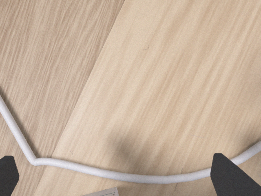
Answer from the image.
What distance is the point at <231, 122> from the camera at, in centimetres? Approximately 19.0 cm
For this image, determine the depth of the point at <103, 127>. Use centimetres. Approximately 19.3 cm
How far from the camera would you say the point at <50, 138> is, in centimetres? Approximately 19.6 cm
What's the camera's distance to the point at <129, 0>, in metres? Approximately 0.196 m
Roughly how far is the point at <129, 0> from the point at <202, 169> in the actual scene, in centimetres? Approximately 15.8 cm
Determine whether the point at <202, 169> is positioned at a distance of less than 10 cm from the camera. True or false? False
